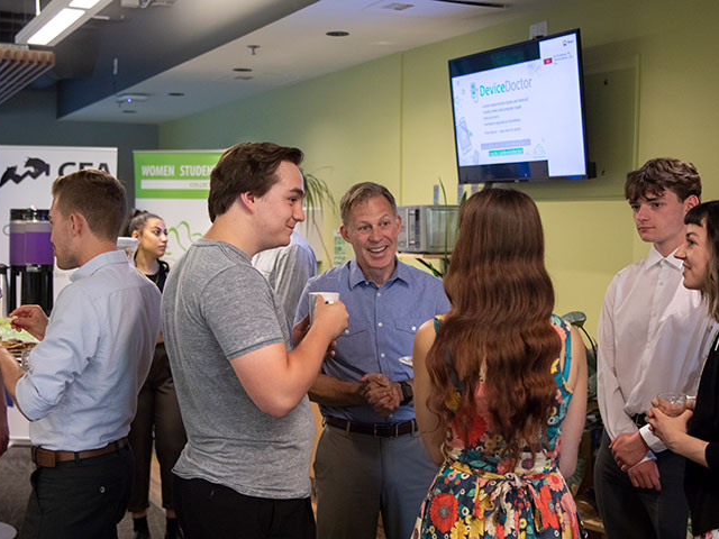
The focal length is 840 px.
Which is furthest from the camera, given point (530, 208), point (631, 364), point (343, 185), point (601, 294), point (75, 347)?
point (343, 185)

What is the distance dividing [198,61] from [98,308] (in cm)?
458

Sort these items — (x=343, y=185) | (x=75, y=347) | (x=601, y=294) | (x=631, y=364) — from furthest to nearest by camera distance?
(x=343, y=185), (x=601, y=294), (x=631, y=364), (x=75, y=347)

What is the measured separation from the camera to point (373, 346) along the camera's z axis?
265cm

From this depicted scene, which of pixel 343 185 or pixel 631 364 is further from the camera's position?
pixel 343 185

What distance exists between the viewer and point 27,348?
2474mm

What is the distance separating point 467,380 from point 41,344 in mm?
1094

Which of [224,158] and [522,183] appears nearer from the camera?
[224,158]

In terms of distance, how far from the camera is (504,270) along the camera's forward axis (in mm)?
1747

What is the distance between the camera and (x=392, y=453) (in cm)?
253

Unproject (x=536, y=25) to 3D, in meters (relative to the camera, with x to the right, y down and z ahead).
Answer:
(0.95, -1.31, 4.49)

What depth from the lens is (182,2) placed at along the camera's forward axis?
648 centimetres

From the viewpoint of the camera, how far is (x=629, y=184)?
2.68 metres

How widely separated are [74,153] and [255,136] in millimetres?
1678

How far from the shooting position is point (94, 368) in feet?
7.32

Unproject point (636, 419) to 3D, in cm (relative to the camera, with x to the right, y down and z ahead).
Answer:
(86, 47, 261)

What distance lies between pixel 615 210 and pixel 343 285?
1.97 m

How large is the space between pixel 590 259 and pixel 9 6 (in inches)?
257

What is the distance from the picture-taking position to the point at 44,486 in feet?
7.43

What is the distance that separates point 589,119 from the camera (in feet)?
14.0

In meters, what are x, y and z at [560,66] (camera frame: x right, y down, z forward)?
(0.99, -1.00, 4.14)

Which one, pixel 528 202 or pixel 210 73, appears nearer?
pixel 528 202

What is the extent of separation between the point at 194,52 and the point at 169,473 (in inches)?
130
